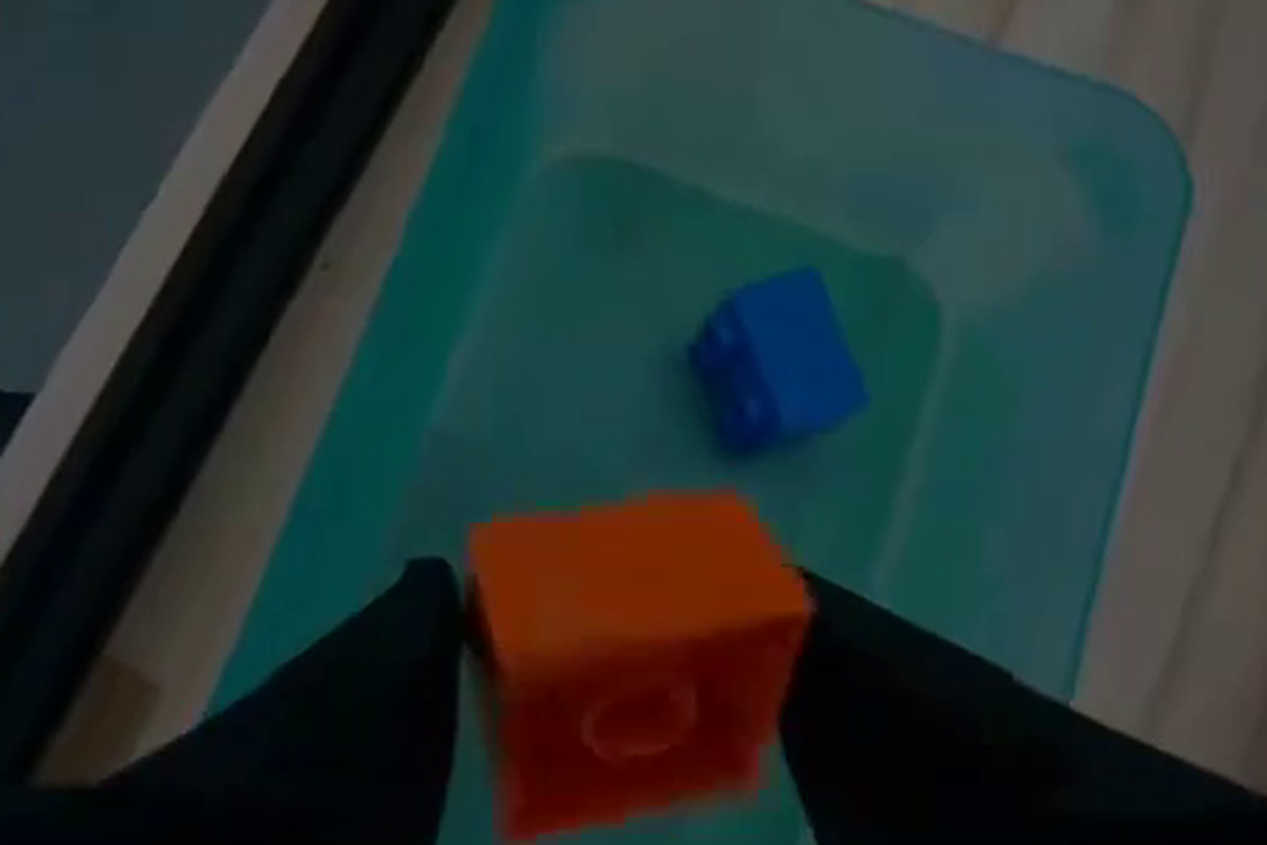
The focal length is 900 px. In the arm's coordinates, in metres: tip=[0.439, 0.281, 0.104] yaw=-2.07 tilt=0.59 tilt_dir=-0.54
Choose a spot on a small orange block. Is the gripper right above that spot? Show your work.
Small orange block: at (637, 651)
Spot straight below the gripper: (625, 610)
Error right in the image: about -0.002 m
Error up in the image: about -0.006 m
Image right, in the arm's axes = (cos(yaw), sin(yaw)) = (cos(-2.07), sin(-2.07)) = (-0.479, -0.878)
Image up, in the arm's axes = (-sin(yaw), cos(yaw)) = (0.878, -0.479)
Move = error right * image right + error up * image up = -0.002 * (-0.479, -0.878) + (-0.006) * (0.878, -0.479) = (-0.004, 0.005) m
Target = tip + move = (0.439, 0.281) + (-0.004, 0.005) = (0.435, 0.286) m
Length of the move = sqrt((-0.004)^2 + 0.005^2) = 0.006 m
Lined up (within 0.02 m)? 0.006 < 0.02, so yes
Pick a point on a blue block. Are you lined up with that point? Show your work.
Blue block: at (779, 362)
Spot straight below the gripper: (625, 610)
Error right in the image: about 0.039 m
Error up in the image: about 0.052 m
Image right, in the arm's axes = (cos(yaw), sin(yaw)) = (cos(-2.07), sin(-2.07)) = (-0.479, -0.878)
Image up, in the arm's axes = (-sin(yaw), cos(yaw)) = (0.878, -0.479)
Move = error right * image right + error up * image up = 0.039 * (-0.479, -0.878) + 0.052 * (0.878, -0.479) = (0.027, -0.059) m
Target = tip + move = (0.439, 0.281) + (0.027, -0.059) = (0.466, 0.222) m
Length of the move = sqrt(0.027^2 + (-0.059)^2) = 0.065 m
Lined up (within 0.02 m)? 0.065 >= 0.02, so no
